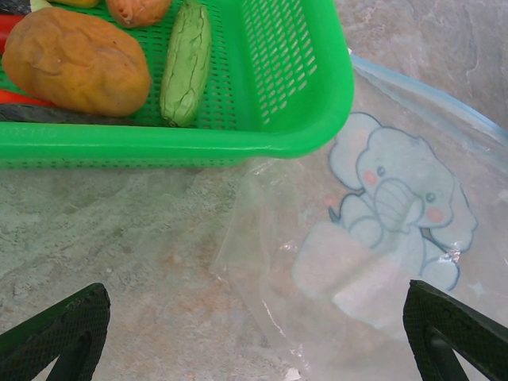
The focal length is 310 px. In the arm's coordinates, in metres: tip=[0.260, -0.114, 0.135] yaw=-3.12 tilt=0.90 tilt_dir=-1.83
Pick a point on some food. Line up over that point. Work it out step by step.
Food: at (71, 59)
Where the gripper would land: (193, 307)
Offset right in the picture: about -0.088 m
Offset up in the picture: about 0.133 m
Picture right, in the arm's axes = (cos(yaw), sin(yaw)) = (cos(-3.12), sin(-3.12)) = (-1.000, -0.022)
Picture up, in the arm's axes = (-sin(yaw), cos(yaw)) = (0.022, -1.000)
Move = offset right * picture right + offset up * picture up = -0.088 * (-1.000, -0.022) + 0.133 * (0.022, -1.000) = (0.091, -0.131) m
New position = tip + move = (0.260, -0.114) + (0.091, -0.131) = (0.351, -0.245) m
Distance to move = sqrt(0.091^2 + (-0.131)^2) = 0.160 m
Already lined up (within 0.02 m)? 0.160 >= 0.02, so no
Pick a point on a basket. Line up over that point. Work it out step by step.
Basket: at (278, 99)
Where the gripper would land: (193, 307)
Offset right in the picture: about 0.050 m
Offset up in the picture: about 0.152 m
Picture right, in the arm's axes = (cos(yaw), sin(yaw)) = (cos(-3.12), sin(-3.12)) = (-1.000, -0.022)
Picture up, in the arm's axes = (-sin(yaw), cos(yaw)) = (0.022, -1.000)
Move = offset right * picture right + offset up * picture up = 0.050 * (-1.000, -0.022) + 0.152 * (0.022, -1.000) = (-0.047, -0.153) m
New position = tip + move = (0.260, -0.114) + (-0.047, -0.153) = (0.213, -0.267) m
Distance to move = sqrt((-0.047)^2 + (-0.153)^2) = 0.160 m
Already lined up (within 0.02 m)? 0.160 >= 0.02, so no
